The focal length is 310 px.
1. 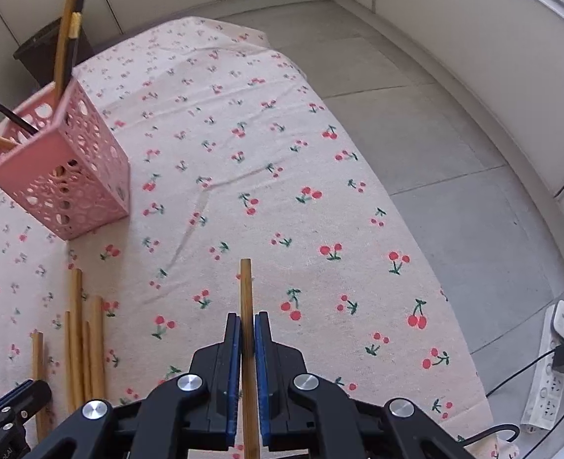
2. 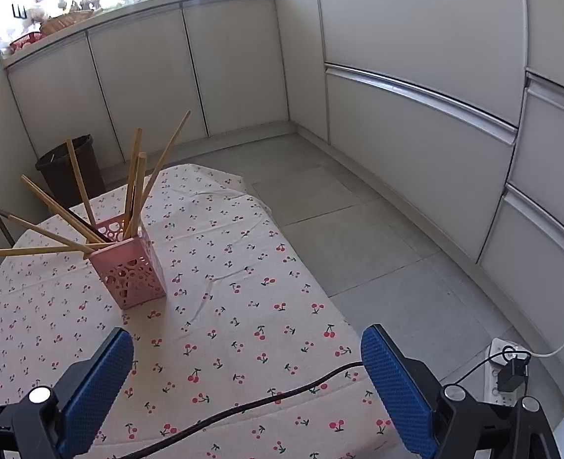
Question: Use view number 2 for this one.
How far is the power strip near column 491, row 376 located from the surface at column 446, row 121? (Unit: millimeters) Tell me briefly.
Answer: Around 534 mm, point to point.

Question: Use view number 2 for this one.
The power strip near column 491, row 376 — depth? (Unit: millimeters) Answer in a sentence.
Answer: Its depth is about 442 mm.

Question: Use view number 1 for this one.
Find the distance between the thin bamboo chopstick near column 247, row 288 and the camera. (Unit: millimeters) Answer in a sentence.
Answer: It's 132 mm away.

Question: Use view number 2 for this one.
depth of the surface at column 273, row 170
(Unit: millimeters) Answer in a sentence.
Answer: That's 1218 mm.

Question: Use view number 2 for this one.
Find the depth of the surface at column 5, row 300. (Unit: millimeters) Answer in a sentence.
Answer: The surface at column 5, row 300 sits about 374 mm away.

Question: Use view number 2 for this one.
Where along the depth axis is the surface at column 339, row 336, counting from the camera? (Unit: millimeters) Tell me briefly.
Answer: Approximately 312 mm.

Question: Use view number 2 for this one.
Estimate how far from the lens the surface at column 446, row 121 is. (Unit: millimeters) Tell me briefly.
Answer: 575 mm from the camera.

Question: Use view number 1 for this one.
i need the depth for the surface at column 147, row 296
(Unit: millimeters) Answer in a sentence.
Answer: It's 184 mm away.

